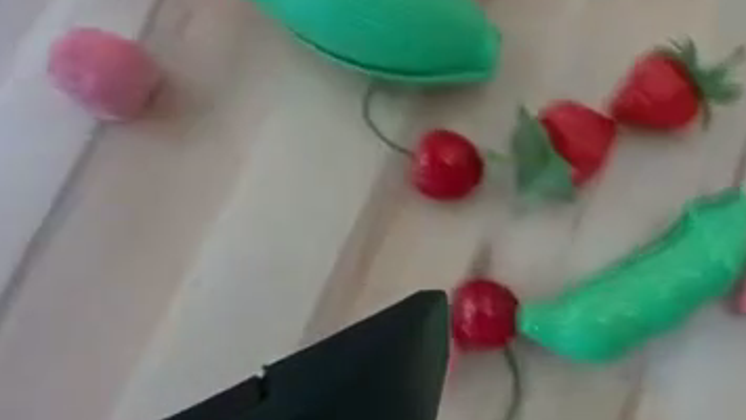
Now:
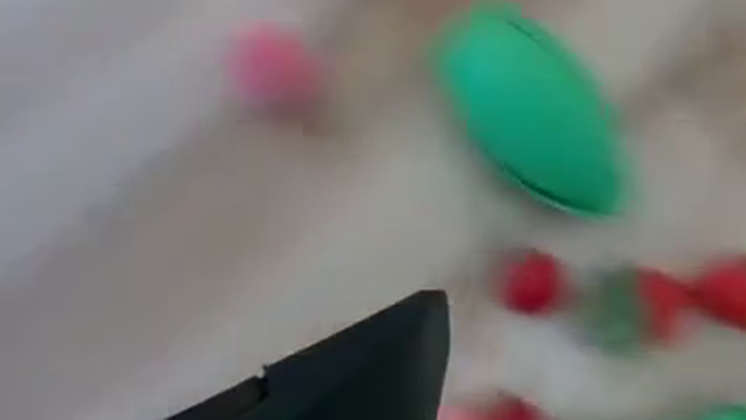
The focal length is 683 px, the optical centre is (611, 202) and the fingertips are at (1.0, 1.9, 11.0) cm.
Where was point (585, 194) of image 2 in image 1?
[458, 58]
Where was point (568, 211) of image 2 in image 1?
[448, 80]
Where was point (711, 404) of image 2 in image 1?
[679, 210]
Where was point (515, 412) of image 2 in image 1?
[480, 293]
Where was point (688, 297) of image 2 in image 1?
[611, 118]
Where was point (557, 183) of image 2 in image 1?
[424, 59]
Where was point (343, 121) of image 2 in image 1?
[198, 97]
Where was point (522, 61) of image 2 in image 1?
out of view
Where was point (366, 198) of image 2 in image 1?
[251, 157]
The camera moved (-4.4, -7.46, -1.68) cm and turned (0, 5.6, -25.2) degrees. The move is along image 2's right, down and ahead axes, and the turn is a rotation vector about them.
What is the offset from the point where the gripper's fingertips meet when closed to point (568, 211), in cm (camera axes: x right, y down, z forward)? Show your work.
In image 1: (448, 80)
Lens distortion: small
With the camera's turn undone = (448, 80) rotated by (0, -5.6, 25.2) degrees = (448, 3)
Parallax in y = 3 - 211 = -208 px
Pixels from centre = 3 - 202 = -199 px
Depth = (focal length * move down - pixels from centre * move ahead) / parallax = (683 * (-7.46) - (-199) * (-1.68)) / (-208) = (-5095.18 - 334.32) / (-208) = -5429.5 / (-208) = 26.1 cm
Right of the camera = (x - centre x) * depth / focal length = (568 - 611) * 26.1 / 683 = -1.6 cm
Down from the camera = (y - centre y) * depth / focal length = (211 - 202) * 26.1 / 683 = 0.3 cm
From the fingertips = (right, down, depth) - fingertips = (-1.6, 0.3, 26.1) - (1.0, 1.9, 11.0) = (-2.6, -1.6, 15.1) cm
Is that point where the fingertips would close? no
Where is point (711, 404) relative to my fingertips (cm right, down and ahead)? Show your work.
In image 1: (679, 210)
Lens distortion: small
With the camera's turn undone = (679, 210) rotated by (0, -5.6, 25.2) degrees = (604, 224)
Parallax in y = 224 - 404 = -180 px
Pixels from centre = 224 - 202 = 22 px
Depth = (focal length * move down - pixels from centre * move ahead) / parallax = (683 * (-7.46) - 22 * (-1.68)) / (-180) = (-5095.18 - (-36.96)) / (-180) = -5058.22 / (-180) = 28.1 cm
Right of the camera = (x - centre x) * depth / focal length = (711 - 611) * 28.1 / 683 = 4.1 cm
Down from the camera = (y - centre y) * depth / focal length = (404 - 202) * 28.1 / 683 = 8.3 cm
From the fingertips = (right, down, depth) - fingertips = (4.1, 8.3, 28.1) - (1.0, 1.9, 11.0) = (3.1, 6.4, 17.1) cm
Is that point where the fingertips would close? no
